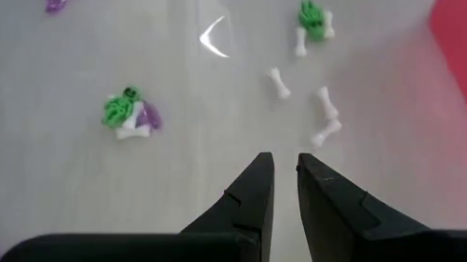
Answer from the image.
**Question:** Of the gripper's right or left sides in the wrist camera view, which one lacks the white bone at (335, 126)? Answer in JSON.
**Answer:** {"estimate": "left"}

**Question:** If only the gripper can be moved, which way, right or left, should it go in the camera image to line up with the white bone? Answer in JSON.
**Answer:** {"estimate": "right"}

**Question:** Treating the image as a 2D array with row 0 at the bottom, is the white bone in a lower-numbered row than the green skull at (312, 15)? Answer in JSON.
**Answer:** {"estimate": "yes"}

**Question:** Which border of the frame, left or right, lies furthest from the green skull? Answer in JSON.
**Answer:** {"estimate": "left"}

